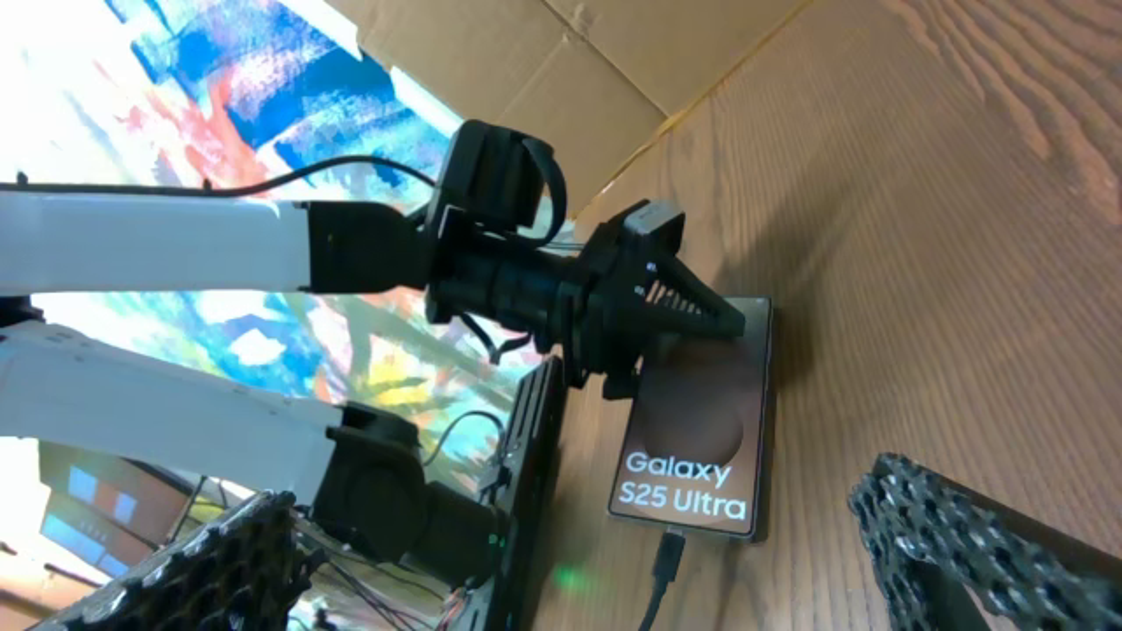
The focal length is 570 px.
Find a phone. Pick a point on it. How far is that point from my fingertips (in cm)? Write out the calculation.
Where the fingertips would meet: pixel (554, 522), depth ~ 9.5 cm
Phone: pixel (691, 472), depth ~ 31.0 cm
Ahead = object depth - fingertip depth = 31.0 - 9.5 = 21.5 cm
Right of the fingertips ~ 7.4 cm
Down from the fingertips ~ 5.2 cm
Straight-line distance = sqrt(ahead**2 + right**2 + down**2) = sqrt(21.5**2 + 7.4**2 + 5.2**2) = 23.3 cm
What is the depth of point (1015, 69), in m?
0.32
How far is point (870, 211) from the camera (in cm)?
35.3
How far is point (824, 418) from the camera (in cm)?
29.1
